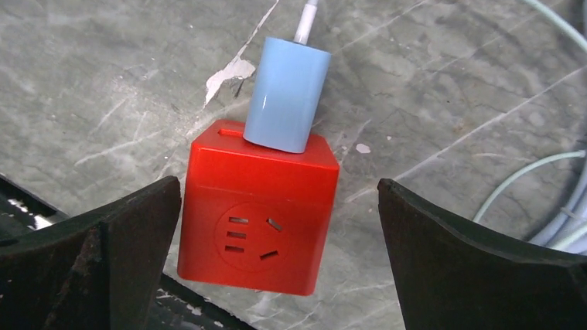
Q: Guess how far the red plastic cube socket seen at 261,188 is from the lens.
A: 12.9 centimetres
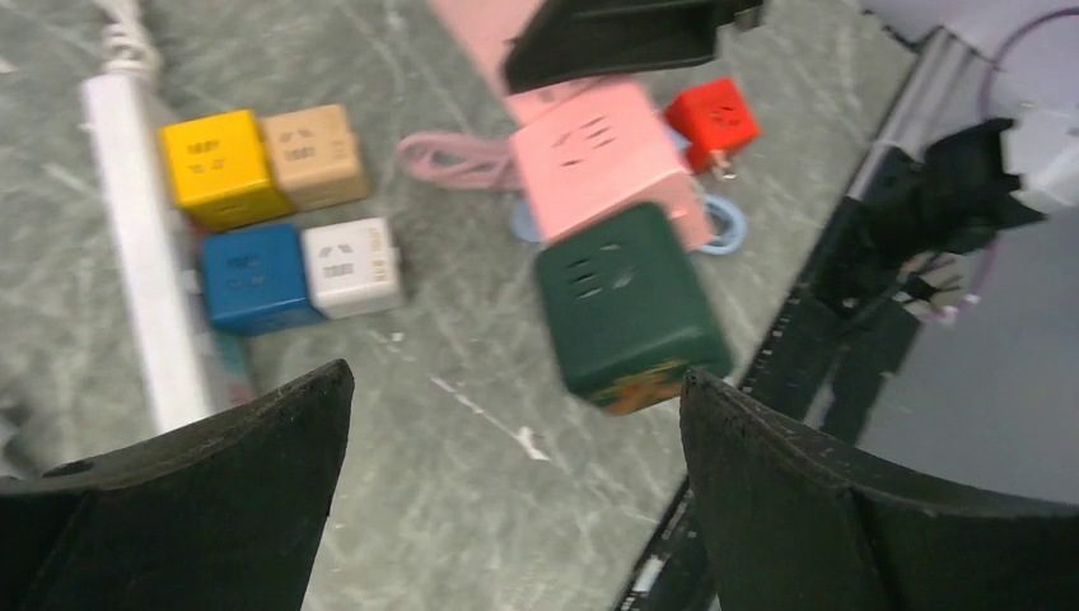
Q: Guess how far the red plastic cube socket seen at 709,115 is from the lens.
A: 46.2 centimetres
